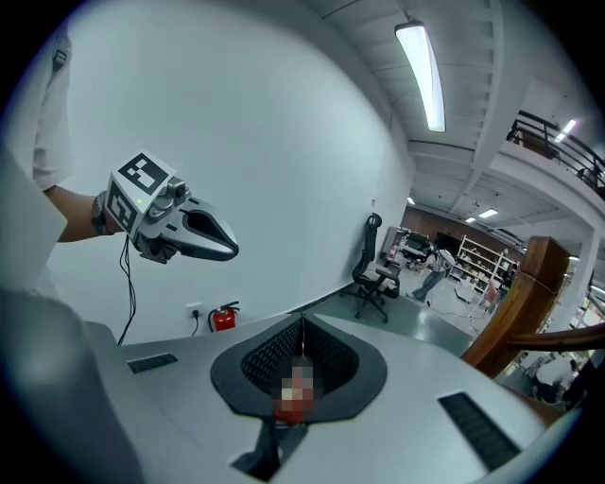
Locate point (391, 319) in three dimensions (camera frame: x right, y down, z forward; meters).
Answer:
(1.121, 0.981, 1.515)

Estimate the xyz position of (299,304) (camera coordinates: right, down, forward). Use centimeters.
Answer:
(-4.4, 62.0, 135.9)

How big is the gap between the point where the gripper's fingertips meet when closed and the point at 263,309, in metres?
1.108

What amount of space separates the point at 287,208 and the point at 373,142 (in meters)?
1.169

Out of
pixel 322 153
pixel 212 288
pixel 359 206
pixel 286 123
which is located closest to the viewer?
pixel 286 123

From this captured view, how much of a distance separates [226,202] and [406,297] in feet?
10.137

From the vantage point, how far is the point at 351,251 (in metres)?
1.641

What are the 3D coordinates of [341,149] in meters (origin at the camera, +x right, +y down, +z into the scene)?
(0.288, -0.706, 0.949)

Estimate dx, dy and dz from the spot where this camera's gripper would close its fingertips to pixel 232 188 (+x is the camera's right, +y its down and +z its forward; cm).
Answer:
(-33.2, -31.1, 50.5)

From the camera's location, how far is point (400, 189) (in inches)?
83.09

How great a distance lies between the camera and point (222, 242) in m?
0.191

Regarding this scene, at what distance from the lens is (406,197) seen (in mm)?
2525

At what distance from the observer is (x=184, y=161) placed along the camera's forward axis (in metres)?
0.434

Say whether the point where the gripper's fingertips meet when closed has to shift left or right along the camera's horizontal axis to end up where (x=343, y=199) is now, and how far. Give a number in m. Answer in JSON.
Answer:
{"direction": "right", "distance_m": 0.352}

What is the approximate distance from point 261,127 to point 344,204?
2.929ft

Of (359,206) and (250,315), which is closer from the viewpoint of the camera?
(250,315)

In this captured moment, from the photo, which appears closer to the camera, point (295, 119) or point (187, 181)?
point (187, 181)

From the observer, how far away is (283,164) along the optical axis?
0.724 metres

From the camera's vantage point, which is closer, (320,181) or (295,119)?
(295,119)

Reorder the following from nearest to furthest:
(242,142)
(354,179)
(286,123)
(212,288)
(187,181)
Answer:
(187,181), (242,142), (286,123), (212,288), (354,179)

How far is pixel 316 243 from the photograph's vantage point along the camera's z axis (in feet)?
3.802

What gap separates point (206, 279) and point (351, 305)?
1633 millimetres

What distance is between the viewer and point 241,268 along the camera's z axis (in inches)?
31.68

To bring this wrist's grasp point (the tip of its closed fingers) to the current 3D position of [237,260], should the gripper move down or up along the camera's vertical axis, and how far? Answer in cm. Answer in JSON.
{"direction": "down", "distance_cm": 4.7}

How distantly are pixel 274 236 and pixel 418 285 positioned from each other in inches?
161.07

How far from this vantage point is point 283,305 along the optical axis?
119.8cm

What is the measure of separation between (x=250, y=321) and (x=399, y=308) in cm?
201.5
